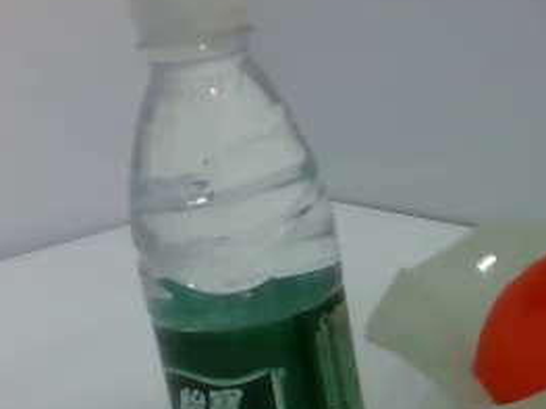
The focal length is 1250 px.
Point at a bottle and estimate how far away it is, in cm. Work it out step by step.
Pixel: (229, 202)
Endpoints: (144, 284), (336, 247)
Size in pixels = sqrt((336 - 144)**2 + (284 - 247)**2) = 196 px
Actual size ~ 5.7 cm
Depth = focal length * actual size / size in pixels = 1250 * 5.7 / 196 = 36.4 cm
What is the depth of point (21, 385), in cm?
59.8
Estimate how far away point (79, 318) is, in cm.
68.9
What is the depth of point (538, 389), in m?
0.402
